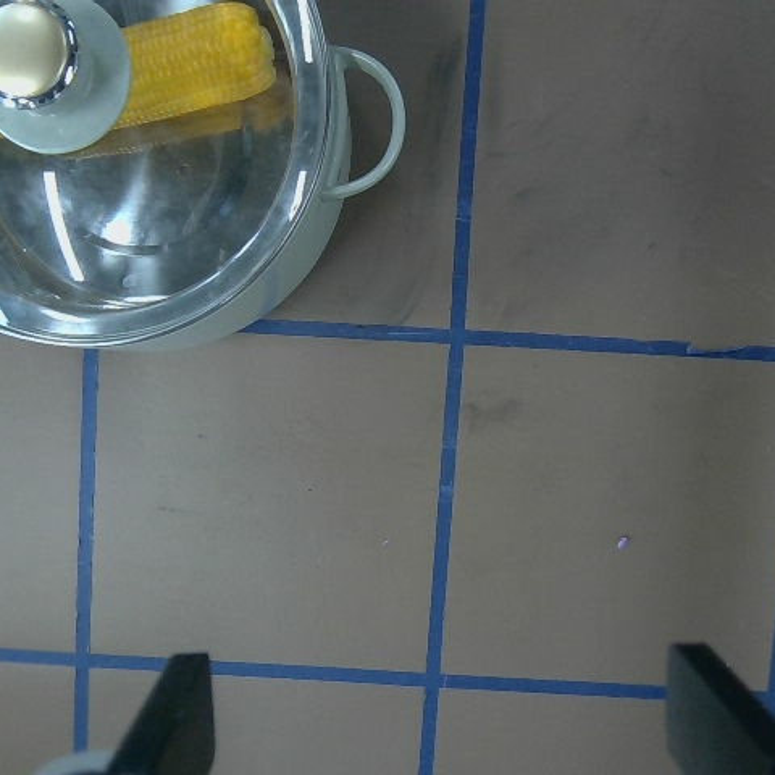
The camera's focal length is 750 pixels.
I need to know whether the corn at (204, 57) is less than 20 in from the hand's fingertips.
Yes.
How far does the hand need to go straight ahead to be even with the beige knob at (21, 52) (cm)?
About 13.9 cm.
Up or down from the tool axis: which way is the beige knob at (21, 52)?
Up.
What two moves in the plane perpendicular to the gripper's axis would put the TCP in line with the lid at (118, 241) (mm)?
Left by 153 mm, up by 114 mm.
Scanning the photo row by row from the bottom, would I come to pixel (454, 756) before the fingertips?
Yes.
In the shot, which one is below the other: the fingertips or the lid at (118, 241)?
The fingertips.
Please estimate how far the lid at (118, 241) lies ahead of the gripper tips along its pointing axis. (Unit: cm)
About 25.4 cm.
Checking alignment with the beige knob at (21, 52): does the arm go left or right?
Left.
